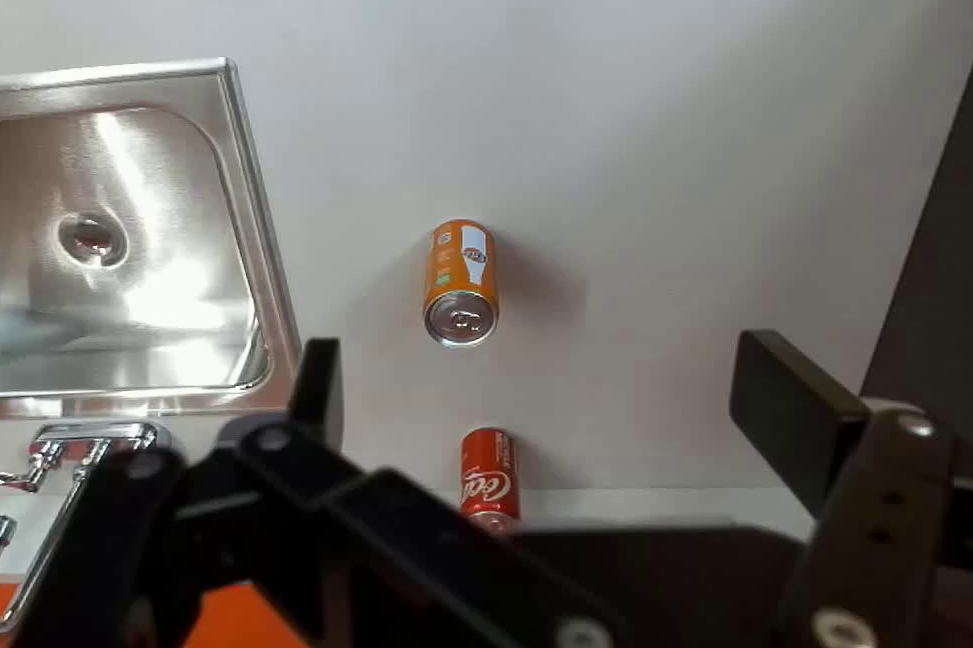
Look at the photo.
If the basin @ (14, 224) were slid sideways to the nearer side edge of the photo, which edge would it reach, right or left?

Left.

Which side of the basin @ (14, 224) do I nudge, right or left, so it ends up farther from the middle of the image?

Right.

